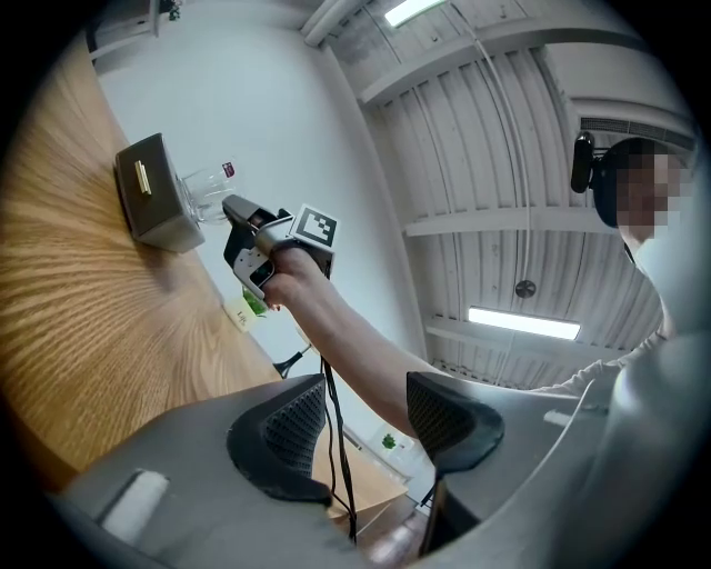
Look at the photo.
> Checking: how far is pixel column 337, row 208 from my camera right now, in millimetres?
About 1469 mm.
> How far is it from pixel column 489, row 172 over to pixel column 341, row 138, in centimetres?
About 151.6 cm.
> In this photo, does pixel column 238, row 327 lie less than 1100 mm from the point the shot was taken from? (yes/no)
Yes.
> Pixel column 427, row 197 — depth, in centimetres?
About 180.9 cm.
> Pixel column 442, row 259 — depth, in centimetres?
About 213.1 cm.
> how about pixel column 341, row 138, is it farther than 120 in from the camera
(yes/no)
No.
